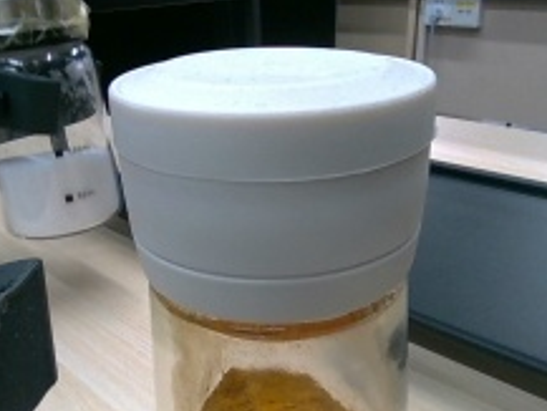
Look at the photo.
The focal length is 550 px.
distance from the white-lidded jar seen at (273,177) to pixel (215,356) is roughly 0.038 meters
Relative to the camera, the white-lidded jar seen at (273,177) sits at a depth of 0.080 meters.
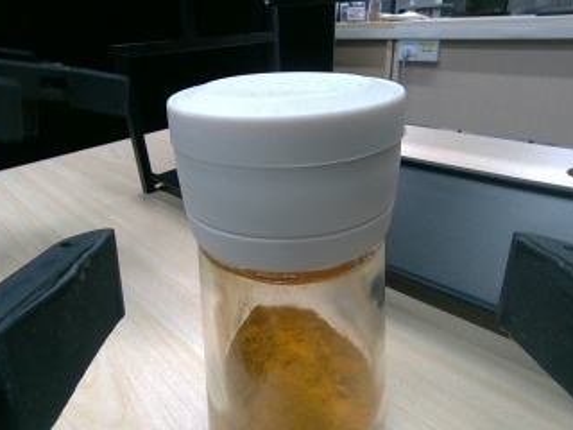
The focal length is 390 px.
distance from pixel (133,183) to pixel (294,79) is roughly 0.368 meters
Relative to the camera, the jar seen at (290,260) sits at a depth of 0.089 meters.
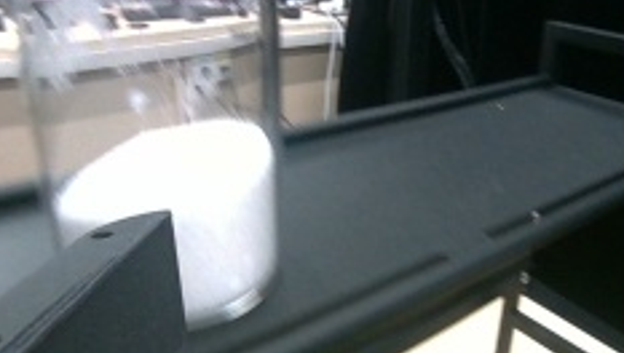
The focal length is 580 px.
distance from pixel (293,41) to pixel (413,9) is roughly 0.526 meters
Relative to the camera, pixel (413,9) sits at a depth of 1.279 meters.
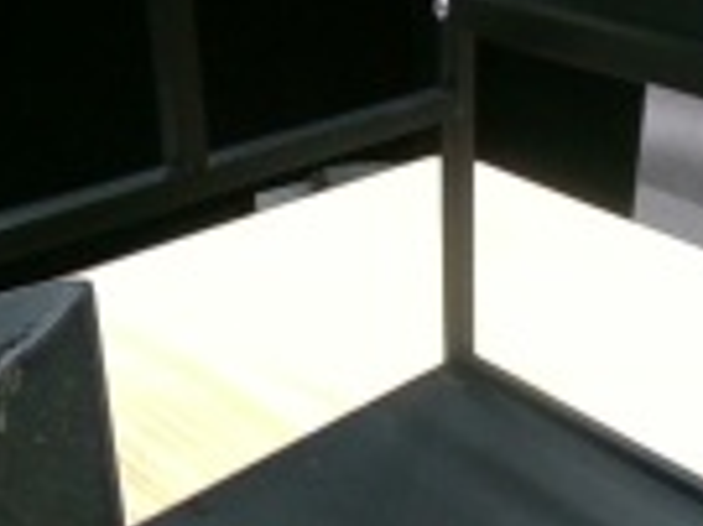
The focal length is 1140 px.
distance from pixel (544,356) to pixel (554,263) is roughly 0.091 meters
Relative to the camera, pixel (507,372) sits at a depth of 0.476 meters.
